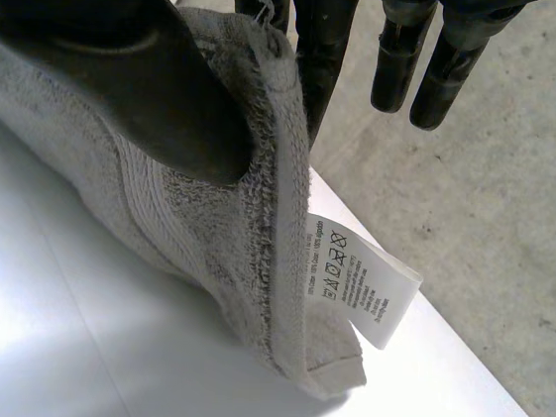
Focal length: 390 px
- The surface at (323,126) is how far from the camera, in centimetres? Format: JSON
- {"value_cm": 74.0}
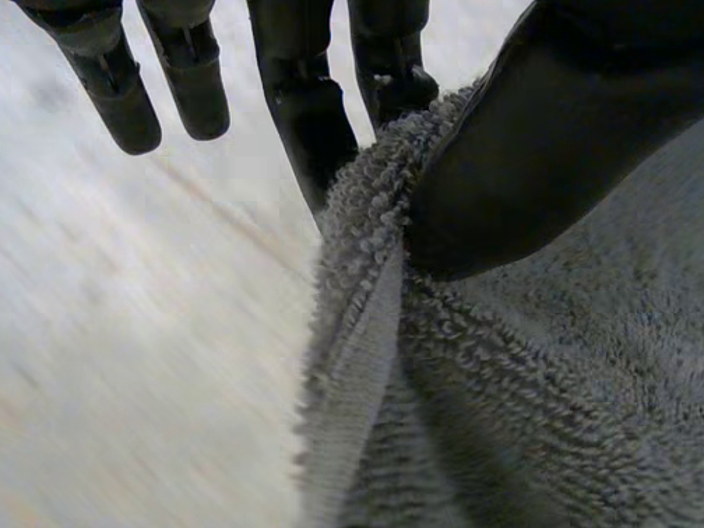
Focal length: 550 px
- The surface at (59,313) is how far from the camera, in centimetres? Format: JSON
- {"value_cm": 57.8}
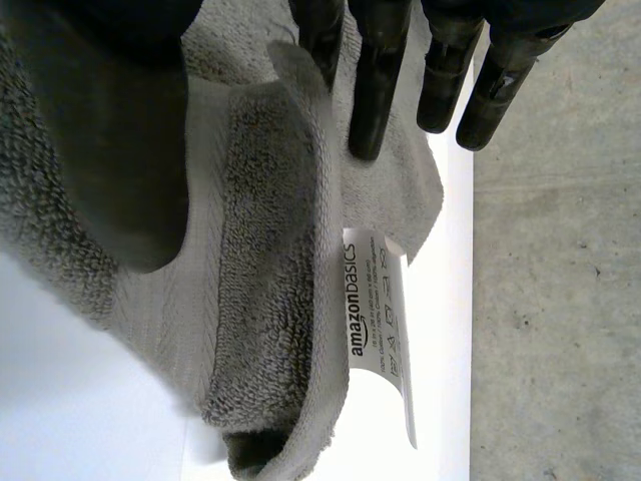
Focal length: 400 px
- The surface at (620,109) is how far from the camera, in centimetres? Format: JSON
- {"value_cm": 56.3}
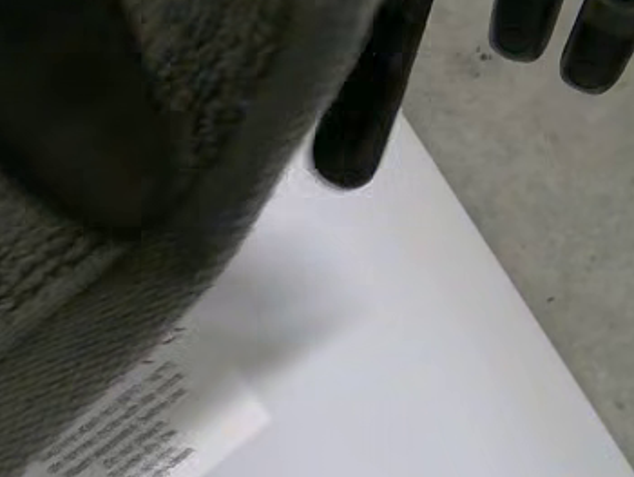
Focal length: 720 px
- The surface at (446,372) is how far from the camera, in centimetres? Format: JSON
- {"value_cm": 35.8}
